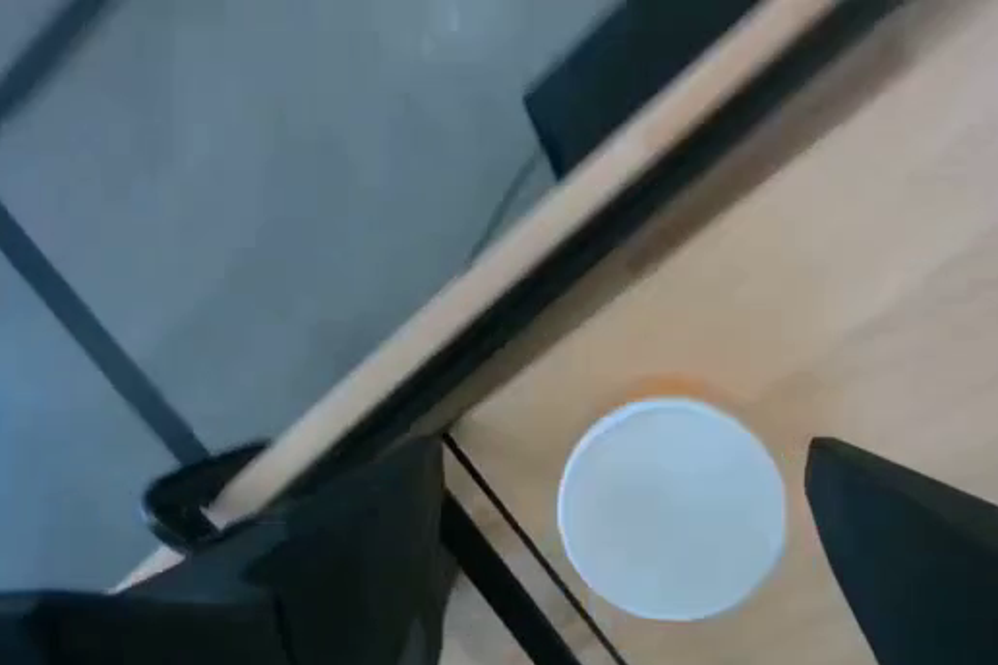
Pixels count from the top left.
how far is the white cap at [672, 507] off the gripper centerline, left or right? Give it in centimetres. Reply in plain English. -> Seen from the wrist camera, the white cap at [672, 507] is offset from the fingertips by 1.0 centimetres right.
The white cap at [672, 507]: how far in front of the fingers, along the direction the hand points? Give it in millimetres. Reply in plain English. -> The forward distance from the fingertips along the gripper's axis to the white cap at [672, 507] is 11 millimetres.
